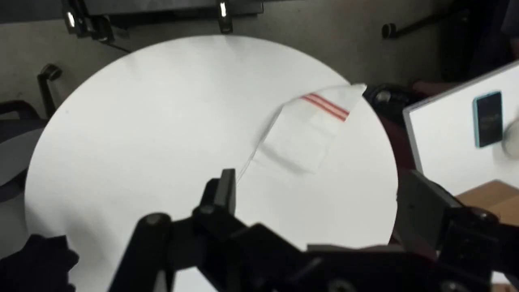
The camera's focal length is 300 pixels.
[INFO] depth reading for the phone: 73.0 centimetres.
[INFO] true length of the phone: 13.4 centimetres.
